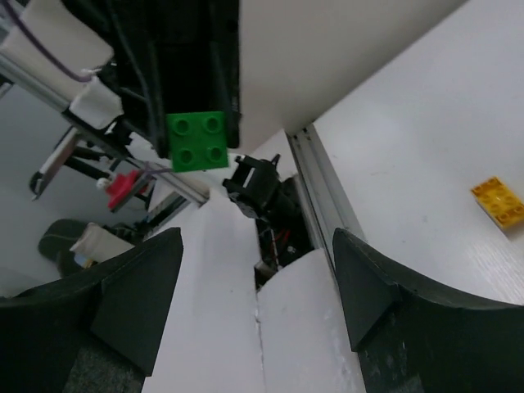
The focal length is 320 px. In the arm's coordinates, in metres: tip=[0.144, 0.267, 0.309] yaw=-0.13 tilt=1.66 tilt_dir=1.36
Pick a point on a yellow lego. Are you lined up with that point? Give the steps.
Yellow lego: pixel (501, 204)
Where the gripper would land if lowered straight down: (460, 390)
Offset right in the picture ≈ 0.118 m
Offset up in the picture ≈ 0.157 m
Picture right, in the arm's axes = (cos(yaw), sin(yaw)) = (cos(-0.13), sin(-0.13)) = (0.992, -0.130)
Picture up, in the arm's axes = (-sin(yaw), cos(yaw)) = (0.130, 0.992)
Move = offset right × picture right + offset up × picture up = 0.118 × (0.992, -0.130) + 0.157 × (0.130, 0.992) = (0.137, 0.140) m
Goal = tip + move = (0.144, 0.267) + (0.137, 0.140) = (0.281, 0.407) m
Distance to move = √(0.137² + 0.140²) = 0.196 m
Lined up (within 0.02 m)? 0.196 ≥ 0.02, so no
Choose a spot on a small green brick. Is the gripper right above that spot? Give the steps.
Small green brick: pixel (197, 134)
Where the gripper would land if lowered straight down: (460, 390)
Offset right in the picture ≈ -0.014 m
Offset up in the picture ≈ 0.057 m
Picture right, in the arm's axes = (cos(yaw), sin(yaw)) = (cos(-0.13), sin(-0.13)) = (0.992, -0.130)
Picture up, in the arm's axes = (-sin(yaw), cos(yaw)) = (0.130, 0.992)
Move = offset right × picture right + offset up × picture up = -0.014 × (0.992, -0.130) + 0.057 × (0.130, 0.992) = (-0.006, 0.058) m
Goal = tip + move = (0.144, 0.267) + (-0.006, 0.058) = (0.138, 0.325) m
Distance to move = √((-0.006)² + 0.058²) = 0.058 m
Lined up (within 0.02 m)? 0.058 ≥ 0.02, so no
